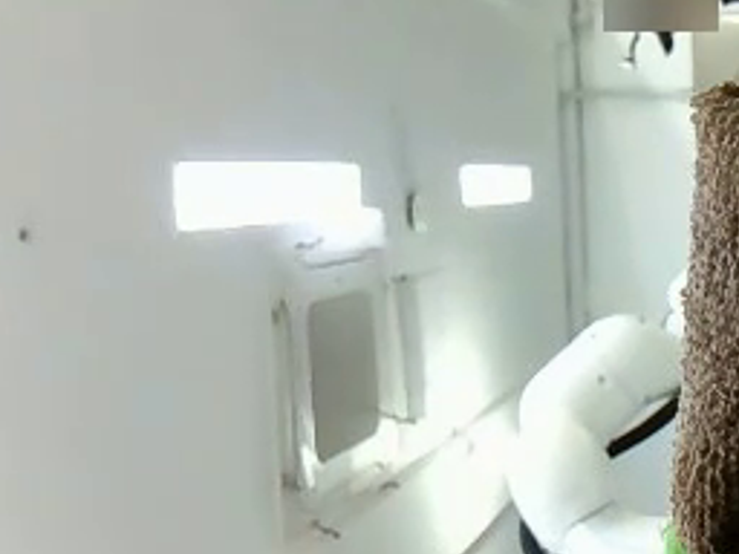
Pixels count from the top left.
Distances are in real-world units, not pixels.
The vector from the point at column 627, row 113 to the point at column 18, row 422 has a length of 4.68 meters.
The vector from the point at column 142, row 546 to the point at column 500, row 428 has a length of 2.57 meters.
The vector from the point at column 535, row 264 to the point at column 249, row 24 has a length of 2.70 meters.
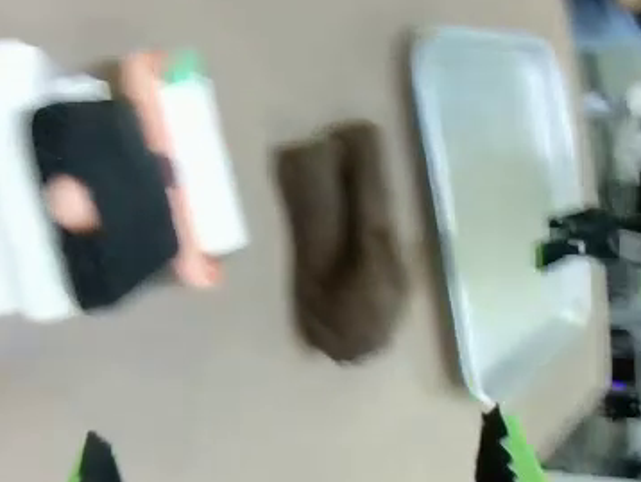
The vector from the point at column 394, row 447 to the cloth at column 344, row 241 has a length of 0.19 meters.
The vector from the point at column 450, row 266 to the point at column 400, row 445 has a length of 0.16 meters.
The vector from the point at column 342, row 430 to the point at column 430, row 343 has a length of 0.13 meters.
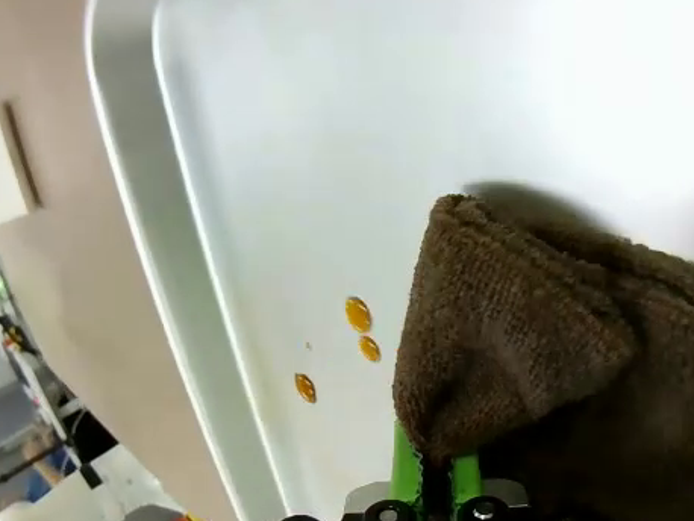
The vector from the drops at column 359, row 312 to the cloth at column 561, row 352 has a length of 0.09 meters.
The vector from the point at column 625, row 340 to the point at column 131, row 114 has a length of 0.20 meters.
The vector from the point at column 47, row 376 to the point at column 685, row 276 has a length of 2.46 meters.
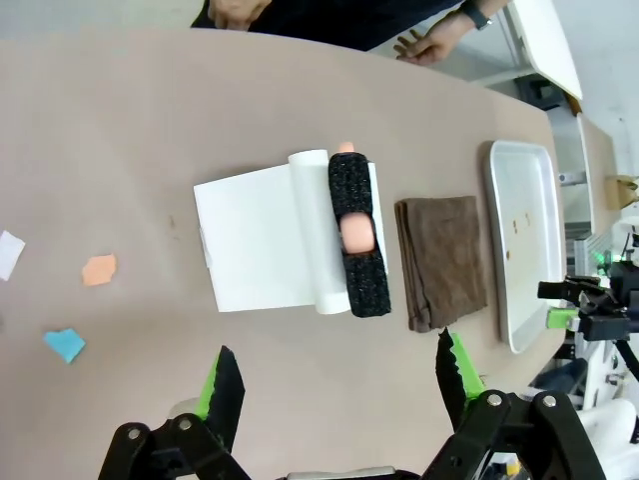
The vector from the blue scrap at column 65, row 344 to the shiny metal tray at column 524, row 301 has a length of 0.71 meters.
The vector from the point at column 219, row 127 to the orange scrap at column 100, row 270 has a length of 0.15 meters.
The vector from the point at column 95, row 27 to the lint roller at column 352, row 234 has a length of 0.27 meters.
